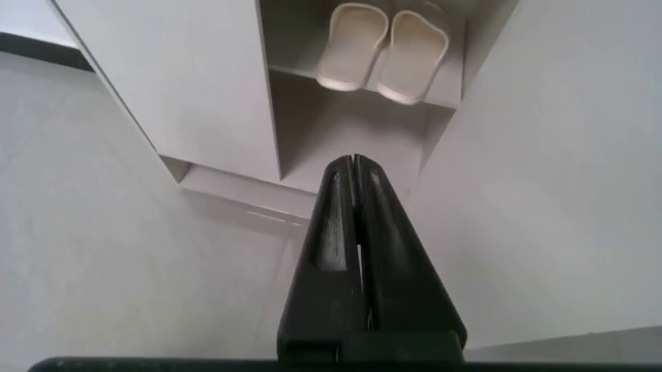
Q: Tell me how far it is between the spot at pixel (412, 22) and the spot at pixel (605, 268). In centimetres, please.
A: 43.4 centimeters.
Q: Quick one: depth of the spot at pixel (412, 22) in centimetres?
A: 50.1 centimeters.
Q: What's the depth to the spot at pixel (607, 278) in centimetres?
A: 46.5 centimeters.
Q: So how far away from us is the spot at pixel (605, 268) in this picture in centimetres?
A: 44.4 centimeters.
Q: What's the camera depth reading for the spot at pixel (385, 22) in centimetres?
A: 49.9 centimeters.
